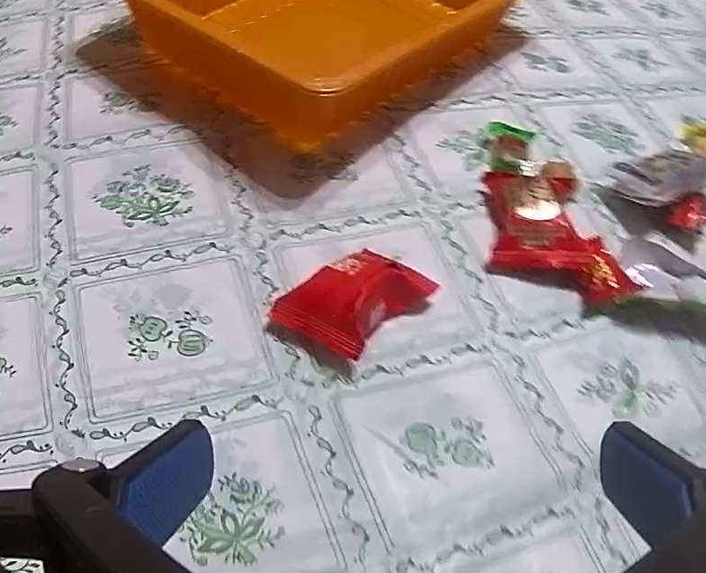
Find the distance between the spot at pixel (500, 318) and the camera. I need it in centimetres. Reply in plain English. The range from the camera to the spot at pixel (500, 318) is 32.9 centimetres.
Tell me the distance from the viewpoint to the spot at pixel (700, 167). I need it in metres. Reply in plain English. The camera is separated from the spot at pixel (700, 167) by 0.380 metres.
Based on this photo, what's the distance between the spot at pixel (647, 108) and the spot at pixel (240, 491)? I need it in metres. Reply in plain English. Going straight from the spot at pixel (647, 108) to the spot at pixel (240, 491) covers 0.404 metres.
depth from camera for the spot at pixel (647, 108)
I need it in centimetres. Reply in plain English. The estimated depth of the spot at pixel (647, 108) from the camera is 46.8 centimetres.
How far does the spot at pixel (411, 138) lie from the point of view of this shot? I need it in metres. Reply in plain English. From where the picture was taken, the spot at pixel (411, 138) is about 0.405 metres away.
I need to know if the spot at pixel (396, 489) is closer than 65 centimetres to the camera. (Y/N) Y
